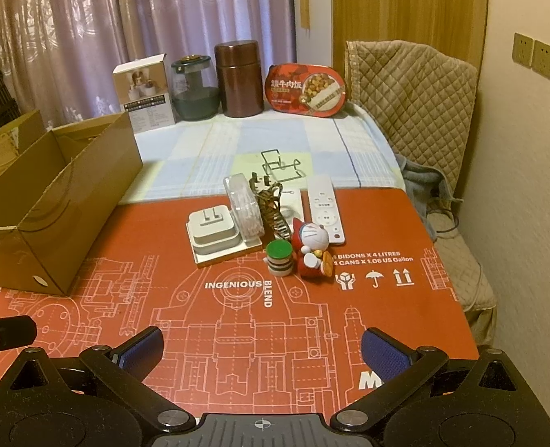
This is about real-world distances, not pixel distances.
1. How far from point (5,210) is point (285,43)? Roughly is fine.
147 centimeters
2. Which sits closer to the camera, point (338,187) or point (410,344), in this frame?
point (410,344)
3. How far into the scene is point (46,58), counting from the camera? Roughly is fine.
125 centimeters
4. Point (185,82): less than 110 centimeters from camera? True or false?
true
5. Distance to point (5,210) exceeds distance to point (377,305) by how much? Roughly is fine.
8 centimeters
